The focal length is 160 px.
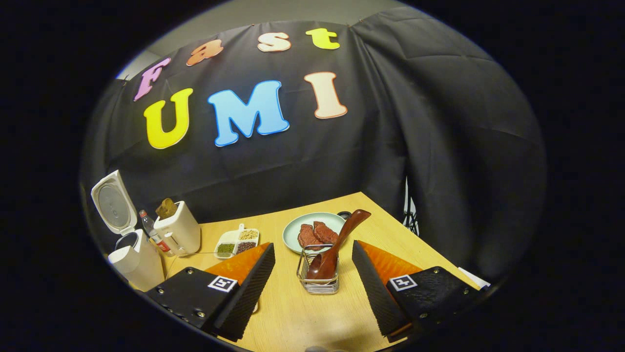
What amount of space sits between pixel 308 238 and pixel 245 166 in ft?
1.42

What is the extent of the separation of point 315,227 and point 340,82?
75.6 cm

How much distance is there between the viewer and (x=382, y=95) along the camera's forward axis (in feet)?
2.19

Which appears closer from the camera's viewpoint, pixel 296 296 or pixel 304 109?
pixel 296 296

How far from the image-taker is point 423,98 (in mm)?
498

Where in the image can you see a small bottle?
[151,232]

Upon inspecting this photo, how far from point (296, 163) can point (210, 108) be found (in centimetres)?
50.3

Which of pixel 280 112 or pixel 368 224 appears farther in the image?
pixel 280 112

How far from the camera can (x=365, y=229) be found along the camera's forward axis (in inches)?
16.37

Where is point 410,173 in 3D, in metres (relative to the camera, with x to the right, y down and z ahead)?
(0.469, -0.032, 0.650)

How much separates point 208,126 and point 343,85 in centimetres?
68.3

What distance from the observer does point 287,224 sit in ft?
1.69

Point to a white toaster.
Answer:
(178, 230)

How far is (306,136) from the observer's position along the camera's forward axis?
66.6 cm

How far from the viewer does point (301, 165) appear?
26.97 inches

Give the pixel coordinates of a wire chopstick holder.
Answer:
(320, 284)

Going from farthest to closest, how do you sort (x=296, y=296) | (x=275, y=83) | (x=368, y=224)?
(x=275, y=83)
(x=368, y=224)
(x=296, y=296)

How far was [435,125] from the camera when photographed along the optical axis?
1.617ft

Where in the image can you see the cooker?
(134,264)

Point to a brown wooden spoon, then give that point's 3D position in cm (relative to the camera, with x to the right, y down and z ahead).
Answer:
(337, 247), at (4.4, 14.2, 26.2)

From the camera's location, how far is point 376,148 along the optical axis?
0.72m

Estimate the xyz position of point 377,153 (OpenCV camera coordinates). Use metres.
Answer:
(0.315, -0.142, 0.721)
